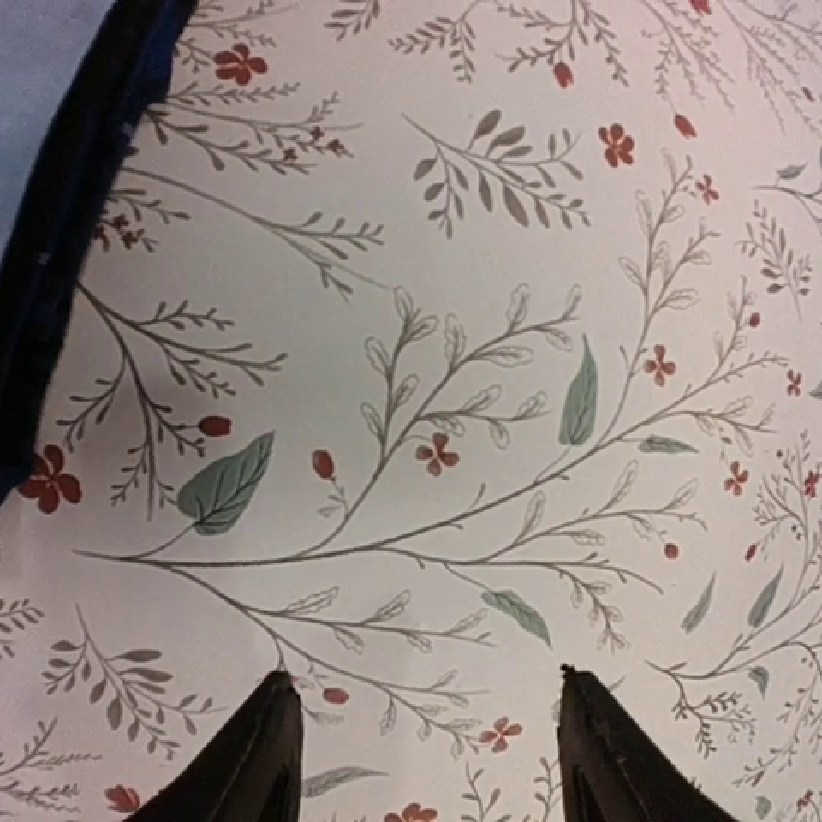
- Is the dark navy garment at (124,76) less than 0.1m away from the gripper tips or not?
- nope
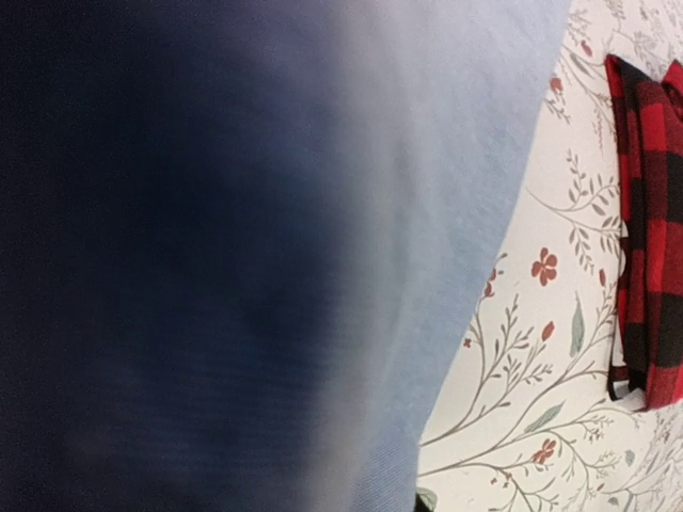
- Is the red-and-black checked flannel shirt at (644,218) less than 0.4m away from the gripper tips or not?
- yep
